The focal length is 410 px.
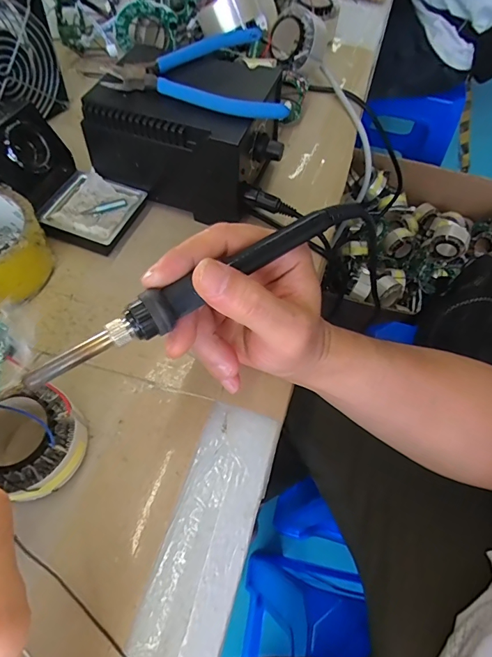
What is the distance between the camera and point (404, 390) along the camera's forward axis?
29.4 cm

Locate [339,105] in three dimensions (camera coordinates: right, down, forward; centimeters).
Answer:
(10.9, -26.0, 48.0)

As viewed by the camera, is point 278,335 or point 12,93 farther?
point 12,93

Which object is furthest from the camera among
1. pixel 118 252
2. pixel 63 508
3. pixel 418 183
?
pixel 418 183

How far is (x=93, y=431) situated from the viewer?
276mm

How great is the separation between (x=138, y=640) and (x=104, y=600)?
0.092 ft

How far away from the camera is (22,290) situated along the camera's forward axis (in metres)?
0.31

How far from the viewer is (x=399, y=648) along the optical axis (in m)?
0.37

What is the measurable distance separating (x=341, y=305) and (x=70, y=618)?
60.9 cm

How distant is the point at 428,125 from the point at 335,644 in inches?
48.80

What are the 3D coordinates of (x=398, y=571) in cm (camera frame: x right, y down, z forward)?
(14.7, 23.5, 39.7)

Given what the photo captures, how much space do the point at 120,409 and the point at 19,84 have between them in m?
0.33

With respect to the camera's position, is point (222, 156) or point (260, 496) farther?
point (222, 156)

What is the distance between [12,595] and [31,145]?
327mm

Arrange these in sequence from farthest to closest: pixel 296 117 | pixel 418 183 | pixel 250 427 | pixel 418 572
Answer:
1. pixel 418 183
2. pixel 296 117
3. pixel 418 572
4. pixel 250 427

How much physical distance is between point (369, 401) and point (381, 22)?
24.91 inches

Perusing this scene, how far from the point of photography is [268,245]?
0.702ft

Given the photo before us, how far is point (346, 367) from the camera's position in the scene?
0.27 m

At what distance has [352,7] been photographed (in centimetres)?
61.6

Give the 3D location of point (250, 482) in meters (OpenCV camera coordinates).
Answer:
(0.003, 0.101, 0.270)

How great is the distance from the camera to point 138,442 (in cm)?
27.2

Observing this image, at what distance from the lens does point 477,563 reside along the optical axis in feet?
1.27
